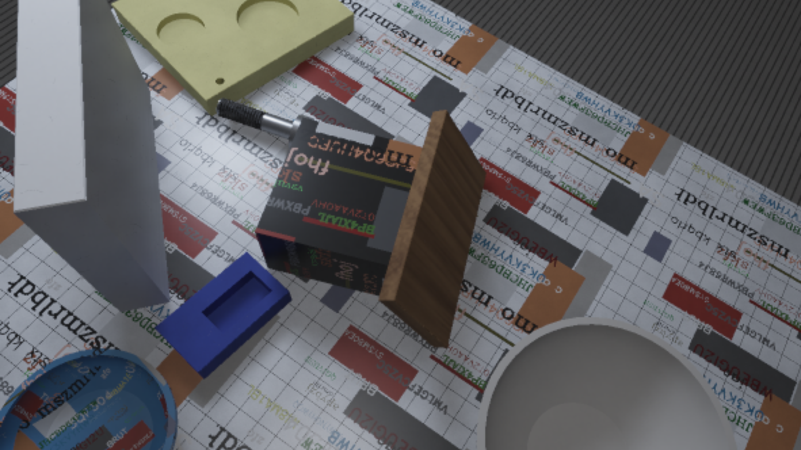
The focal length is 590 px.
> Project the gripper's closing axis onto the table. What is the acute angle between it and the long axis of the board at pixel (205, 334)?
48°
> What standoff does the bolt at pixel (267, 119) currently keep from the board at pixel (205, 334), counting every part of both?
0.096 m
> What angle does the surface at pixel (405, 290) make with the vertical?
33°
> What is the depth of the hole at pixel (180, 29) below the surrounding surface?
0.007 m
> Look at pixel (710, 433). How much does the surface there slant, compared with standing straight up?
18°
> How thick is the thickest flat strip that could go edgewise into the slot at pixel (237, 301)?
0.022 m
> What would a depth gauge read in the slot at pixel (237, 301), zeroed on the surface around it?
0.013 m
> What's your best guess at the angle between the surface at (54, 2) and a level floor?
0°
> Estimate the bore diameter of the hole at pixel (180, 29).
0.040 m
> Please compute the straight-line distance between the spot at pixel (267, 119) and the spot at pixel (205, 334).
0.178 m
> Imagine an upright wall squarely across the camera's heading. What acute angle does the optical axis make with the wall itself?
28°
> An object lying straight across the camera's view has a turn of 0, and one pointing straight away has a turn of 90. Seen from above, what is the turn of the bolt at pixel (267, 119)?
20°
